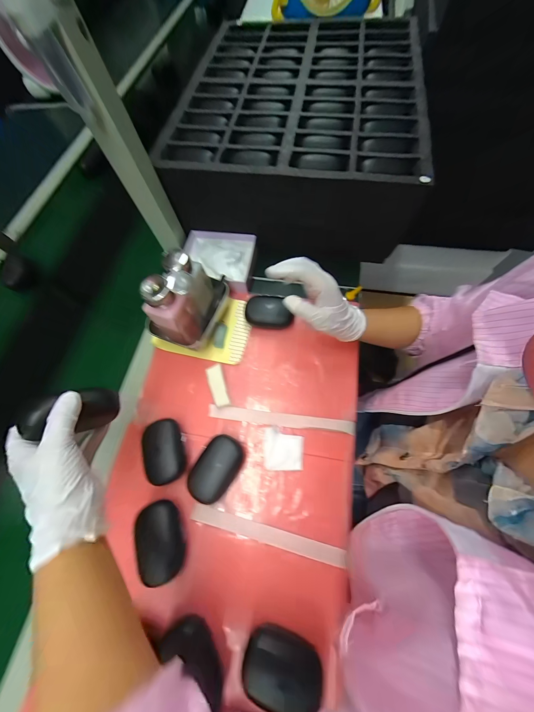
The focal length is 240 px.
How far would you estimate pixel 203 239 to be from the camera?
1.567ft

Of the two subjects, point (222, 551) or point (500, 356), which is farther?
point (222, 551)

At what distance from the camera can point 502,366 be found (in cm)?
16.8

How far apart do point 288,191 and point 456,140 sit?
424mm

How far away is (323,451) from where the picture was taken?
34.6 centimetres

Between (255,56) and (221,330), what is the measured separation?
535mm

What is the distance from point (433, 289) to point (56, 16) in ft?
3.789

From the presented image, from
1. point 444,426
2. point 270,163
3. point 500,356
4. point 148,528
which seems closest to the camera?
point 500,356

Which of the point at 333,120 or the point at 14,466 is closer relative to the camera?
the point at 14,466

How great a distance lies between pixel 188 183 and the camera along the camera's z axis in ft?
1.247

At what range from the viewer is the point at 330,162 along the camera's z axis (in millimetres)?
353

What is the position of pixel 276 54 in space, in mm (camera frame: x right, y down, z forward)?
(18, -572, 449)

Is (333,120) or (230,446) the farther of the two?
(333,120)

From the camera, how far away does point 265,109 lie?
0.403 metres

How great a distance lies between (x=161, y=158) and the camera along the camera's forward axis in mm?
370

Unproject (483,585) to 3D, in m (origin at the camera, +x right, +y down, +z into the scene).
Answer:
(0.097, 0.102, 0.106)

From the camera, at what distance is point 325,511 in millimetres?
318

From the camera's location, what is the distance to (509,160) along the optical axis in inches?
21.32

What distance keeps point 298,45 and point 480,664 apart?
81.4 centimetres

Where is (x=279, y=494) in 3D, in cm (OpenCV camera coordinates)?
(1.7, 19.2, 32.8)

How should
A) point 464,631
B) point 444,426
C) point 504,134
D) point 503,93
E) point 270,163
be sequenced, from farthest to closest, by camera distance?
point 504,134, point 503,93, point 270,163, point 444,426, point 464,631

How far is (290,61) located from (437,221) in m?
0.519

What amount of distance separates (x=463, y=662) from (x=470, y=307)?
0.323m
